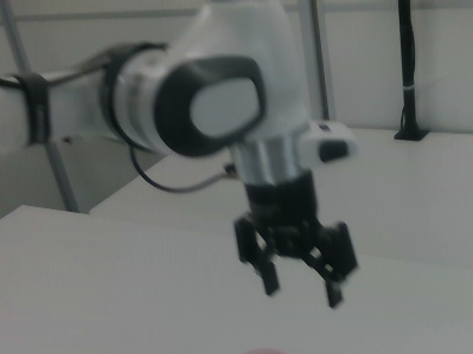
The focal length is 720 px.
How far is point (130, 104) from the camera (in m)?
0.64
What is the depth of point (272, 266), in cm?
86.0
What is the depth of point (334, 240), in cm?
75.7
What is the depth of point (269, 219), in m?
0.76
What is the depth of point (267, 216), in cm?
75.7
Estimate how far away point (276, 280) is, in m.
0.87
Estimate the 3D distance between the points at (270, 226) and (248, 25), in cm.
20.7
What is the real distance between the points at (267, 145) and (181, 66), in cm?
12.2
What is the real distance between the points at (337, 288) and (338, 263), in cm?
4.0
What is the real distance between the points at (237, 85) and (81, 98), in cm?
15.8
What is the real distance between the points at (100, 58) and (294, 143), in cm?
20.4
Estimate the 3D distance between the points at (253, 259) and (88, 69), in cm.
28.3
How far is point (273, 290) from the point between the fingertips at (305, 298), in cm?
4.4
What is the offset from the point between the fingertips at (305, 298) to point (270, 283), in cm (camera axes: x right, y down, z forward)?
-4.1, -1.8, 1.2
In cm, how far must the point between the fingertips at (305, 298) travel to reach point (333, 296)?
5.2
